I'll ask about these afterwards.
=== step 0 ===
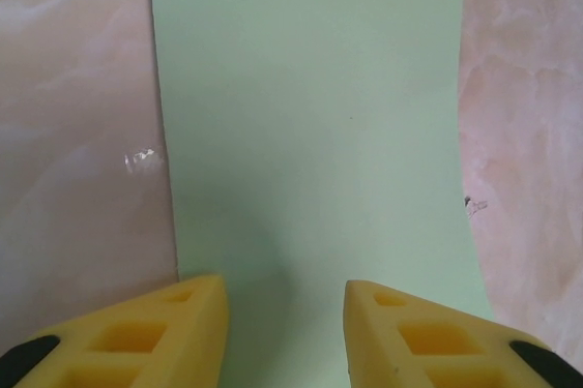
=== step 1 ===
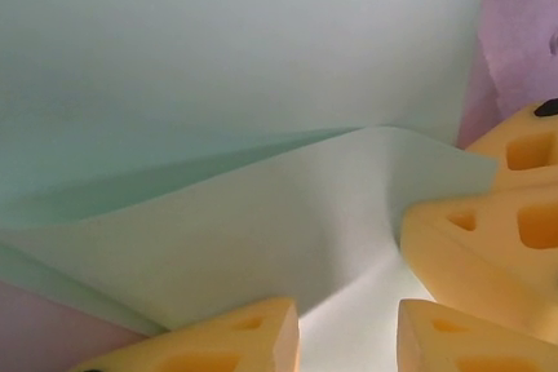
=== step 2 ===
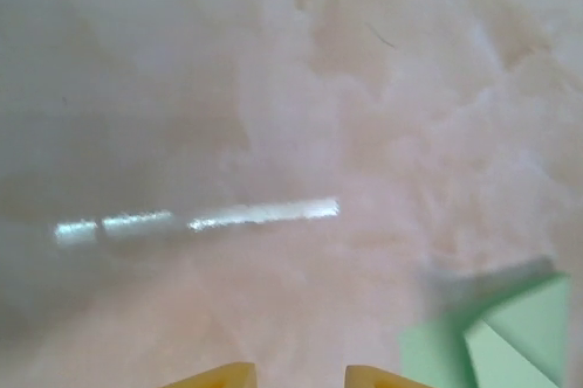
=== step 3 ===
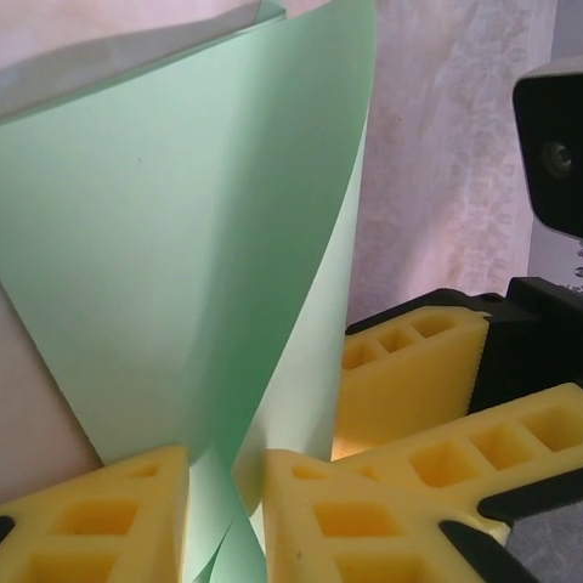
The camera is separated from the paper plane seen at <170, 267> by 81 mm.
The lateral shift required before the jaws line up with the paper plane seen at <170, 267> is 10 mm to the left.
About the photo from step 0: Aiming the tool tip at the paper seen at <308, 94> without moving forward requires 6 mm to the right and 37 mm up.
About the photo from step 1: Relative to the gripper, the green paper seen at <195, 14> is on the left.
